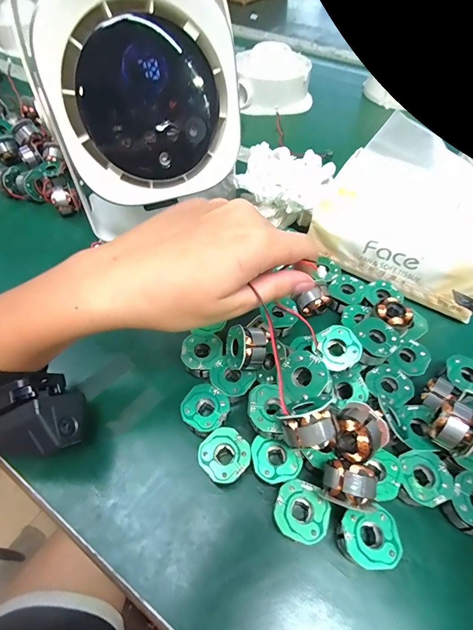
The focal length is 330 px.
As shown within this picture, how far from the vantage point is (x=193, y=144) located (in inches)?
10.81

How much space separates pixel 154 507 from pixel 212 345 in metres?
0.11

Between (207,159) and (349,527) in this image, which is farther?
(207,159)

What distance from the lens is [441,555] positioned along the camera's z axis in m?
0.20

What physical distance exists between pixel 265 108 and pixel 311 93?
3.56 inches

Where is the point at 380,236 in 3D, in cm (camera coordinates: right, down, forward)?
(12.2, -6.7, 28.0)

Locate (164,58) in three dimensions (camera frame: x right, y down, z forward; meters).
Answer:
(-0.053, -0.189, 0.242)

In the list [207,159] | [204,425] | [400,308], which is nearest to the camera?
[204,425]

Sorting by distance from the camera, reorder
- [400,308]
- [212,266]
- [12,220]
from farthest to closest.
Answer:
[12,220] > [400,308] > [212,266]

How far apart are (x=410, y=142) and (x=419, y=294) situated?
0.12 m

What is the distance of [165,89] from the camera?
9.85 inches

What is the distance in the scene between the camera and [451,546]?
19.9 cm

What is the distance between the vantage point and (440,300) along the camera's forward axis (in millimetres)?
285

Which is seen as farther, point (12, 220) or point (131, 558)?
point (12, 220)

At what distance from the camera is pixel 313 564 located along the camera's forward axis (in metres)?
0.19

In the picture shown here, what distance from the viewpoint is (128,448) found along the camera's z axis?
229 mm

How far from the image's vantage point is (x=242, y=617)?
18.2 cm

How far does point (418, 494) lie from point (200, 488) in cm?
13.2

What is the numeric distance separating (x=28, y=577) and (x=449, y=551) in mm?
459

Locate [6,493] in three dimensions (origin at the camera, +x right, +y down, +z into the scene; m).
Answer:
(-0.635, 0.495, 0.913)

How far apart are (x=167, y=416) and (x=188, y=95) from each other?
24.7 centimetres

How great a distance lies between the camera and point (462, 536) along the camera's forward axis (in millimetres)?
201

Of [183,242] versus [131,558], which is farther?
[131,558]
